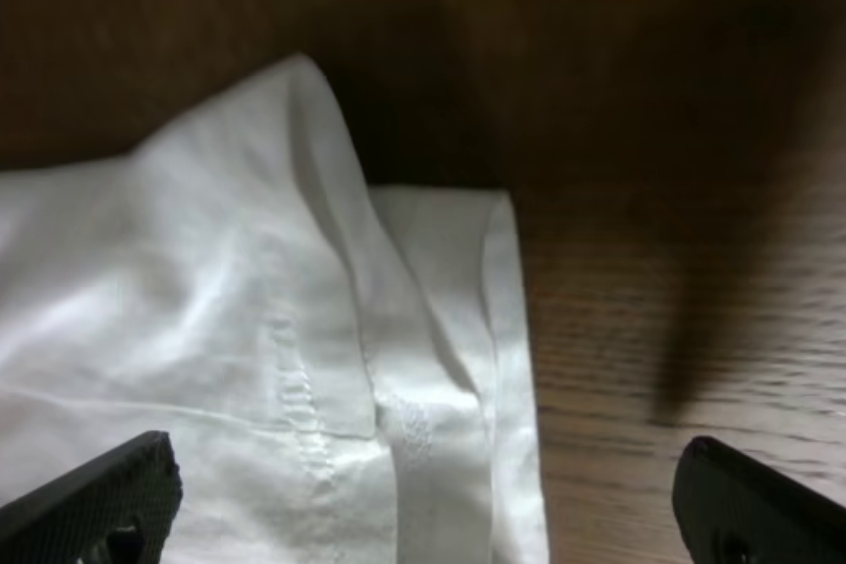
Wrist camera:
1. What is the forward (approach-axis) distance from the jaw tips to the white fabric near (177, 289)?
4.3 centimeters
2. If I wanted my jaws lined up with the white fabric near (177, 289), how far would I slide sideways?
6.1 centimeters left
